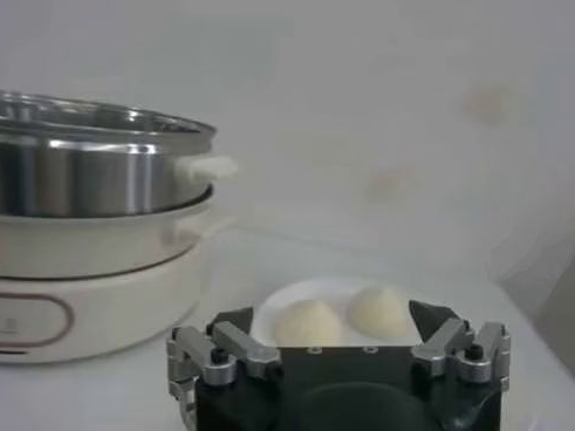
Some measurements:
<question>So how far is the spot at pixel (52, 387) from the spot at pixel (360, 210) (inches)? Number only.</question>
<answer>21.5</answer>
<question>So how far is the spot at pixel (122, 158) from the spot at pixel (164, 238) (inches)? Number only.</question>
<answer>3.4</answer>
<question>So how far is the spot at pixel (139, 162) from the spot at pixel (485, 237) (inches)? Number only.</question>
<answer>24.7</answer>
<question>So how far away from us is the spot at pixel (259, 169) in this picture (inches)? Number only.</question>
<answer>29.8</answer>
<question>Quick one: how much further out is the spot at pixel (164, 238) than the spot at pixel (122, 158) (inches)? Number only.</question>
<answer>2.0</answer>
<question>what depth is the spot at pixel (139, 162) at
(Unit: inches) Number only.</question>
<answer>13.0</answer>
